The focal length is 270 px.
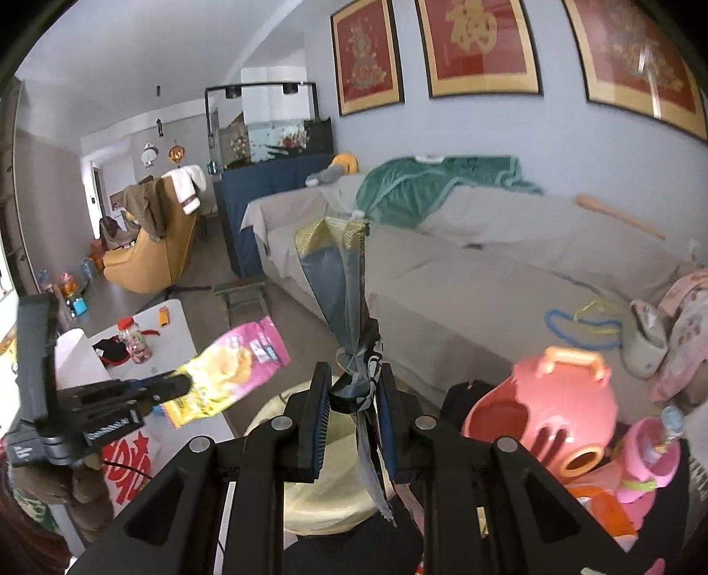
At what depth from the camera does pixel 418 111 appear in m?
1.343

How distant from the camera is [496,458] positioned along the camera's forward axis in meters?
0.060

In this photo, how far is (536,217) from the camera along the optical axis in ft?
2.965

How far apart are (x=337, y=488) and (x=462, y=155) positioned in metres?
1.539

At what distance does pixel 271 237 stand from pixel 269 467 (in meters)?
1.700

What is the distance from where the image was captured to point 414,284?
3.054ft

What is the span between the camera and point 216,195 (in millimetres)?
1882

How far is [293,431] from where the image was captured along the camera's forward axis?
72mm

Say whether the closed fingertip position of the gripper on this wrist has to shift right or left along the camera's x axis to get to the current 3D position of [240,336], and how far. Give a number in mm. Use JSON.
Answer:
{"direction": "left", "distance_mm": 105}

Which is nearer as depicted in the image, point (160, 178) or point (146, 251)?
point (160, 178)

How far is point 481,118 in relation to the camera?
42.14 inches

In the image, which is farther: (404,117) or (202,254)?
(202,254)

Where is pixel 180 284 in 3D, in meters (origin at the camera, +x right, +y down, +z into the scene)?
(-1.559, -0.143, 2.123)

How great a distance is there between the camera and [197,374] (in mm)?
210

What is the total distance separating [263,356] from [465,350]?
58.1 cm

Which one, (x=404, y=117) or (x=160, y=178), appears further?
(x=404, y=117)

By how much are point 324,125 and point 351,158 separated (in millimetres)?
435

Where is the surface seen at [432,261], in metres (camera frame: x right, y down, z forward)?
(0.325, -0.158, 1.072)

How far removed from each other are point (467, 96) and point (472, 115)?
0.123m

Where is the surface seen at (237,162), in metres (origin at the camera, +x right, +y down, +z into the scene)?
(-0.862, -1.039, 1.734)

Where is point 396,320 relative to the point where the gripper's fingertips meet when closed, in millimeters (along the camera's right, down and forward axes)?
(141, 30, 747)

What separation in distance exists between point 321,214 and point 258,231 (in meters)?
0.473

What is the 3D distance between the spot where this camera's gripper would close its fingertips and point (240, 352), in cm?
14.5

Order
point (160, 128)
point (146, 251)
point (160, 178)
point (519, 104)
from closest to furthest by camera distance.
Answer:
point (519, 104) → point (160, 178) → point (146, 251) → point (160, 128)

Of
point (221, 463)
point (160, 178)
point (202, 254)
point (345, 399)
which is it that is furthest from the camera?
point (202, 254)

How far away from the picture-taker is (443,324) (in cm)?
72.2

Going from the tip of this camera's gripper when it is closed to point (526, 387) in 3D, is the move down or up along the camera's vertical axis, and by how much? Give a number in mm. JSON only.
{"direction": "down", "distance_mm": 57}
